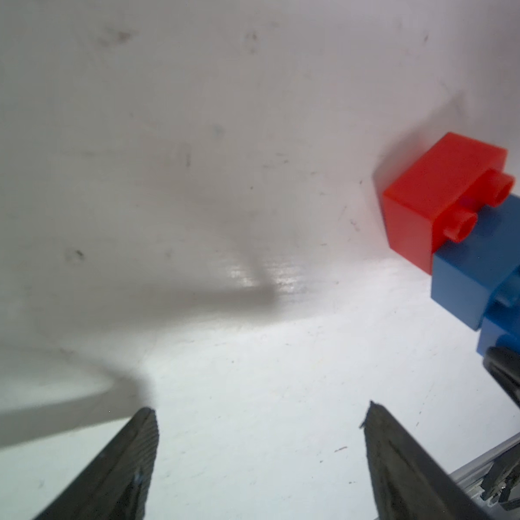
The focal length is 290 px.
The approach-axis offset between the TCP and the longer light blue brick near x=485, y=269 is 0.6 inches.
In this image, the longer light blue brick near x=485, y=269 sits on the gripper's right.
